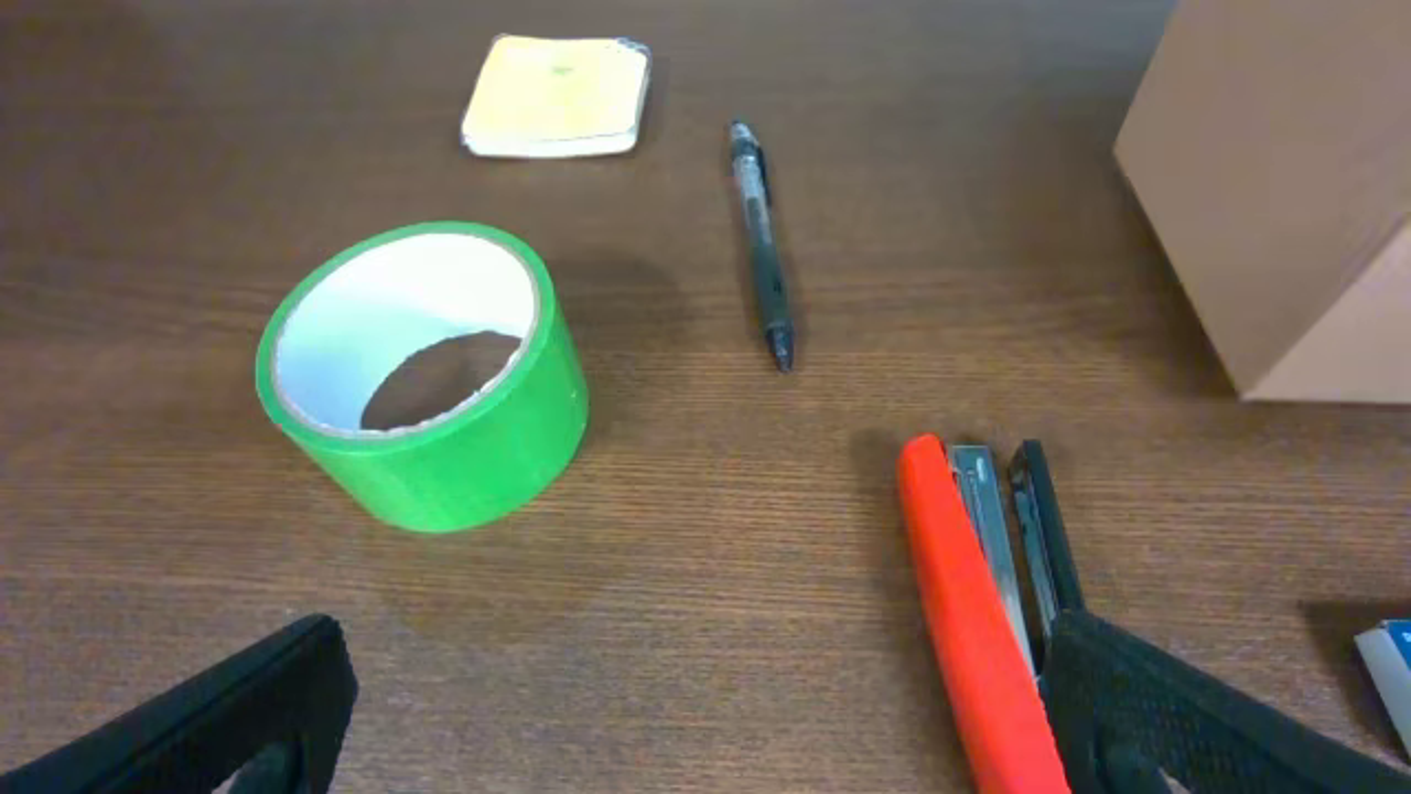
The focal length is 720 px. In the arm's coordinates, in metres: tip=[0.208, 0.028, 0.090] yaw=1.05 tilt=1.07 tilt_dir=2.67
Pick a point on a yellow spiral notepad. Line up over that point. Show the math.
Yellow spiral notepad: at (561, 87)
Going straight down, the gripper lands at: (737, 771)
Error right in the image ≈ -0.081 m
Error up in the image ≈ 0.298 m
Image right, in the arm's axes = (cos(yaw), sin(yaw)) = (cos(1.05), sin(1.05)) = (0.498, 0.867)
Image up, in the arm's axes = (-sin(yaw), cos(yaw)) = (-0.867, 0.498)
Move = error right × image right + error up × image up = -0.081 × (0.498, 0.867) + 0.298 × (-0.867, 0.498) = (-0.299, 0.078) m
Goal = tip + move = (0.208, 0.028) + (-0.299, 0.078) = (-0.091, 0.106) m
Length of the move = √((-0.299)² + 0.078²) = 0.309 m
Already lined up (within 0.02 m)? 0.309 ≥ 0.02, so no
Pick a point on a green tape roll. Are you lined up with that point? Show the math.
Green tape roll: at (437, 283)
Going straight down, the gripper lands at: (737, 771)
Error right in the image ≈ -0.099 m
Error up in the image ≈ 0.147 m
Image right, in the arm's axes = (cos(yaw), sin(yaw)) = (cos(1.05), sin(1.05)) = (0.498, 0.867)
Image up, in the arm's axes = (-sin(yaw), cos(yaw)) = (-0.867, 0.498)
Move = error right × image right + error up × image up = -0.099 × (0.498, 0.867) + 0.147 × (-0.867, 0.498) = (-0.177, -0.013) m
Goal = tip + move = (0.208, 0.028) + (-0.177, -0.013) = (0.031, 0.015) m
Length of the move = √((-0.177)² + (-0.013)²) = 0.177 m
Lined up (within 0.02 m)? 0.177 ≥ 0.02, so no
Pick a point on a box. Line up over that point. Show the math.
Box: at (1266, 129)
Going straight down, the gripper lands at: (737, 771)
Error right in the image ≈ 0.157 m
Error up in the image ≈ 0.153 m
Image right, in the arm's axes = (cos(yaw), sin(yaw)) = (cos(1.05), sin(1.05)) = (0.498, 0.867)
Image up, in the arm's axes = (-sin(yaw), cos(yaw)) = (-0.867, 0.498)
Move = error right × image right + error up × image up = 0.157 × (0.498, 0.867) + 0.153 × (-0.867, 0.498) = (-0.054, 0.212) m
Goal = tip + move = (0.208, 0.028) + (-0.054, 0.212) = (0.154, 0.240) m
Length of the move = √((-0.054)² + 0.212²) = 0.219 m
Already lined up (within 0.02 m)? 0.219 ≥ 0.02, so no
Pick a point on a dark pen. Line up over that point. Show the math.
Dark pen: at (746, 155)
Going straight down, the gripper lands at: (737, 771)
Error right in the image ≈ 0.008 m
Error up in the image ≈ 0.241 m
Image right, in the arm's axes = (cos(yaw), sin(yaw)) = (cos(1.05), sin(1.05)) = (0.498, 0.867)
Image up, in the arm's axes = (-sin(yaw), cos(yaw)) = (-0.867, 0.498)
Move = error right × image right + error up × image up = 0.008 × (0.498, 0.867) + 0.241 × (-0.867, 0.498) = (-0.205, 0.127) m
Goal = tip + move = (0.208, 0.028) + (-0.205, 0.127) = (0.003, 0.155) m
Length of the move = √((-0.205)² + 0.127²) = 0.241 m
Already lined up (within 0.02 m)? 0.241 ≥ 0.02, so no
